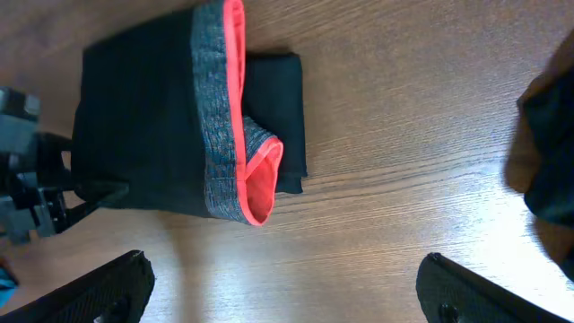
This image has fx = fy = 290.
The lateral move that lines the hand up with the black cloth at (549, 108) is 22.6 cm to the right.
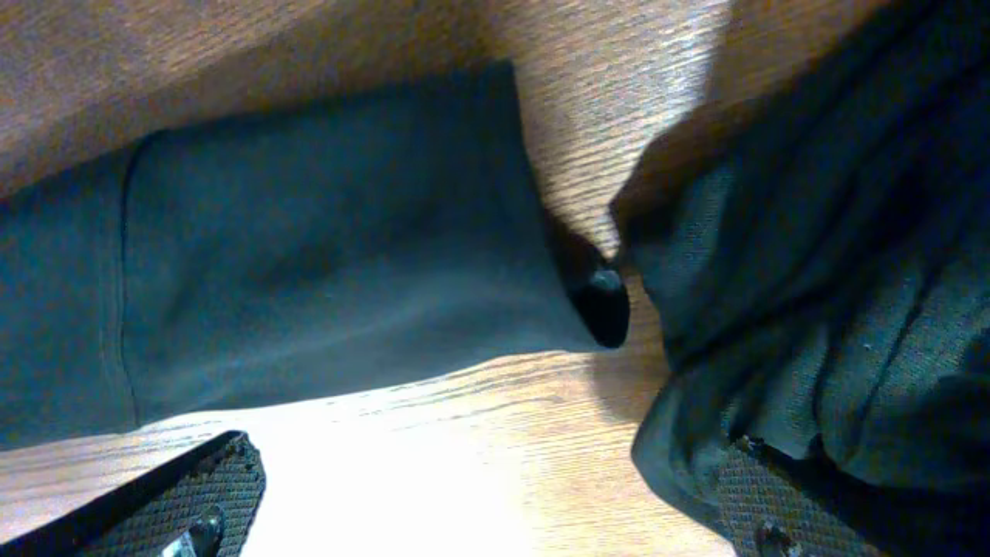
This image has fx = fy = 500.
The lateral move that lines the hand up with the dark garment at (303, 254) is 5.0 cm to the left.
